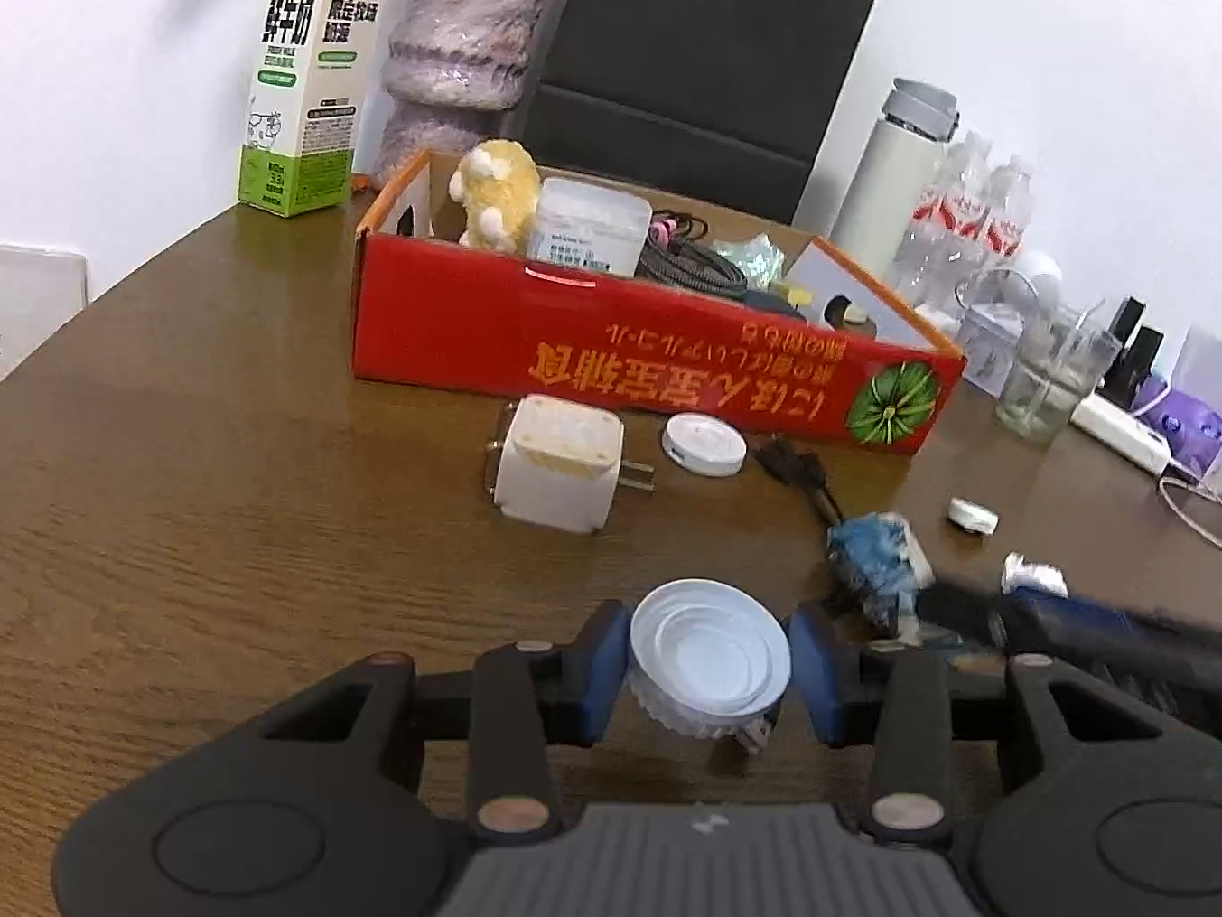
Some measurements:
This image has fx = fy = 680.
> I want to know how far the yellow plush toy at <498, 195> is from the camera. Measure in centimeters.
It's roughly 39.2 centimeters from the lens.
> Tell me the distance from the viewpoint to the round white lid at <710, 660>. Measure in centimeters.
About 14.0 centimeters from the camera.
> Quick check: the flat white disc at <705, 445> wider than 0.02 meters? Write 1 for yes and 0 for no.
1
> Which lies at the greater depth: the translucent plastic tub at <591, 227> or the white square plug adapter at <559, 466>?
The translucent plastic tub is the farther one.
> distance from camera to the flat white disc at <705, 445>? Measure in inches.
Estimated at 12.4 inches.
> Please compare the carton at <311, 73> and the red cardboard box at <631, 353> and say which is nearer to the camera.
I'd say the red cardboard box.
